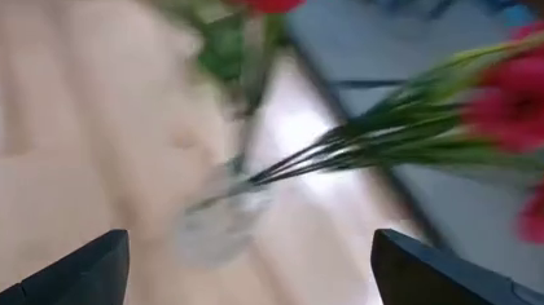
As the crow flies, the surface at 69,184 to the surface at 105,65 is 18.0 centimetres.
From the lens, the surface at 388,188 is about 57.4 centimetres away.
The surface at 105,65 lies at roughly 48.9 centimetres from the camera.
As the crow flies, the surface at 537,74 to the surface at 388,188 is 43.2 centimetres.
